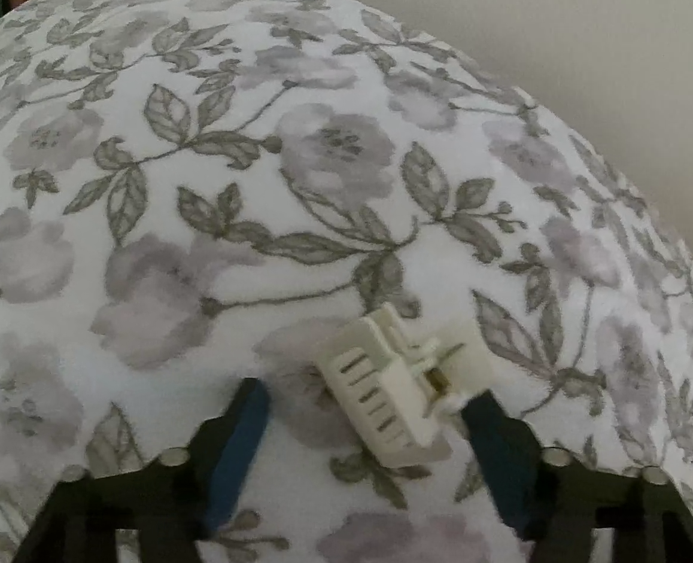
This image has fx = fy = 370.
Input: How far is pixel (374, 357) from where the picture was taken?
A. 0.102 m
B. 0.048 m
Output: A
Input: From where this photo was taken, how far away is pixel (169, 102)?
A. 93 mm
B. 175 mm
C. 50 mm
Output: B
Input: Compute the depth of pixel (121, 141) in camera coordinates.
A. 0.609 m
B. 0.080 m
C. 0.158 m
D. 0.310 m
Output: C
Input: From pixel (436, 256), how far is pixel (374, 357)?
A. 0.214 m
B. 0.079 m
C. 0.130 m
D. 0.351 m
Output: B
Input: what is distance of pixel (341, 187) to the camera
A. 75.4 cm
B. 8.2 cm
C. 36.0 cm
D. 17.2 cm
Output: D
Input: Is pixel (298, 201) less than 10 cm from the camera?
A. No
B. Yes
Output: A
